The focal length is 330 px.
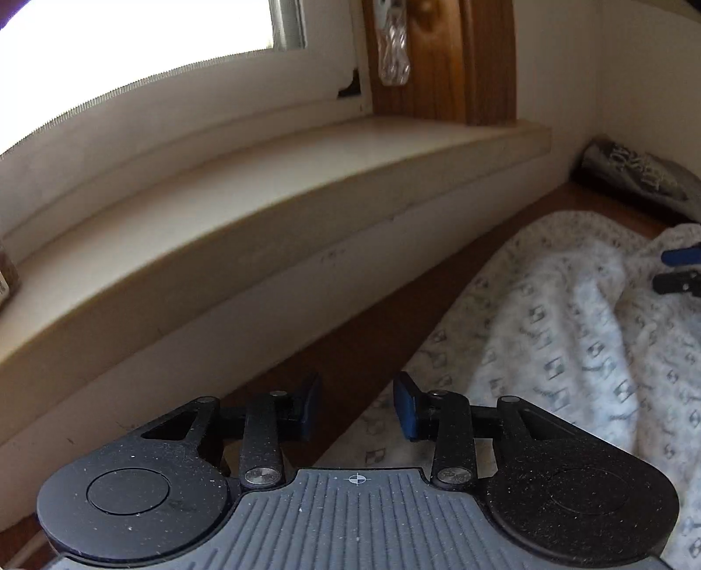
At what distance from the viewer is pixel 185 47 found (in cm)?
16.5

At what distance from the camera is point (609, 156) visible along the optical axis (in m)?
0.429

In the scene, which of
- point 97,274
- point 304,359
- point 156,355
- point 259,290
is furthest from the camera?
point 304,359

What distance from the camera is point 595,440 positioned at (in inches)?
2.43

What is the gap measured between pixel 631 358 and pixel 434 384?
0.129 meters

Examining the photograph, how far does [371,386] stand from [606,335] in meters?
0.140

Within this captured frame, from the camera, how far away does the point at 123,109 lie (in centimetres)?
14.3

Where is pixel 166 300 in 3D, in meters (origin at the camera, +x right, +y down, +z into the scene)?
(-0.064, 0.000, 0.097)

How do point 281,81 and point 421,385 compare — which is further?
point 281,81

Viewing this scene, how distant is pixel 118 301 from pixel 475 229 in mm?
286

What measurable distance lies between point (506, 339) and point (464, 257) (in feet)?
0.428

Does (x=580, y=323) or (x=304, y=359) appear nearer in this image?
(x=580, y=323)

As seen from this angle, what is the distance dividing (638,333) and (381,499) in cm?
20.8

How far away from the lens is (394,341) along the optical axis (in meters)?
0.210

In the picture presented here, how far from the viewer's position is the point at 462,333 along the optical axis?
0.623 ft

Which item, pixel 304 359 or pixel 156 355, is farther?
pixel 304 359

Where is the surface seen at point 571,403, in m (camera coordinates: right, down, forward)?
(0.103, 0.049, 0.130)

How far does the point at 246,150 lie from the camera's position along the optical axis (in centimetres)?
20.6

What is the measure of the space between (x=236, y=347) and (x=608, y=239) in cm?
32.0

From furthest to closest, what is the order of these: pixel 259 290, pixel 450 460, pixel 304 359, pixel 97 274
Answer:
pixel 304 359
pixel 259 290
pixel 97 274
pixel 450 460

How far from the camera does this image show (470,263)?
27.1 centimetres

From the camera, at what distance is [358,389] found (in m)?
0.184

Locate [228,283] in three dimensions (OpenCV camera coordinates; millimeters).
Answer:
(-47, -6, 112)
